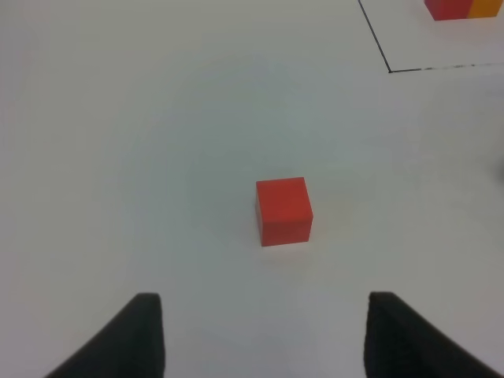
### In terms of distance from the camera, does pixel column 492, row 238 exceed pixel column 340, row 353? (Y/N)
Y

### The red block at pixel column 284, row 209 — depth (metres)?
0.353

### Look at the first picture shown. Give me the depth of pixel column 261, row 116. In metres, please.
0.478

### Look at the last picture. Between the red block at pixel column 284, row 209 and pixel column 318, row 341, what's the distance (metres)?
0.095

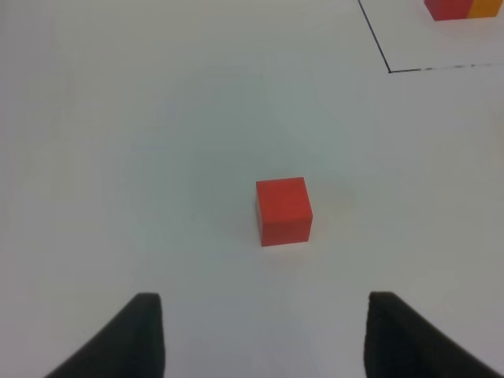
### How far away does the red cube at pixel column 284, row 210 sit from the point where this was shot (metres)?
0.352

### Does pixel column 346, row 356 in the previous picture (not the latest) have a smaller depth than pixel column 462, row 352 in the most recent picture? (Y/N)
N

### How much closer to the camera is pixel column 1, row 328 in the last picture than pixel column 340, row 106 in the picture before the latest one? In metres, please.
0.155

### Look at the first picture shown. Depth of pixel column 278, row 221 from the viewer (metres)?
0.349

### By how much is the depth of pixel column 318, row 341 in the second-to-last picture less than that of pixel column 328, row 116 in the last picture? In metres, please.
0.150

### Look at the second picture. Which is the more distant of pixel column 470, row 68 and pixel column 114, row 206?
pixel column 470, row 68

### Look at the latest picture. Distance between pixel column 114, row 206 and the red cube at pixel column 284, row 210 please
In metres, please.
0.149

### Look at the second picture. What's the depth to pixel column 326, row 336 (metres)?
0.332

